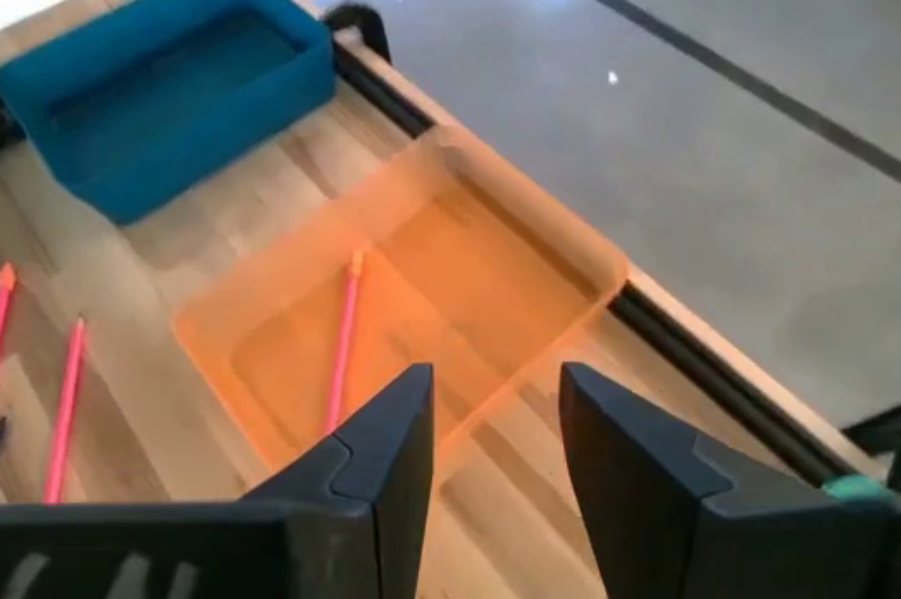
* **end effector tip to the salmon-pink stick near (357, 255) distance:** 0.355 m
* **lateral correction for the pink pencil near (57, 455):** Left
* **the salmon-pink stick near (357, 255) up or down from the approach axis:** Down
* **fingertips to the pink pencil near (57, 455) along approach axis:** 0.224 m
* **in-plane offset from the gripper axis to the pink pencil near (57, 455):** Left: 0.286 m, down: 0.188 m
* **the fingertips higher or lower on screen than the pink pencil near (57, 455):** Higher
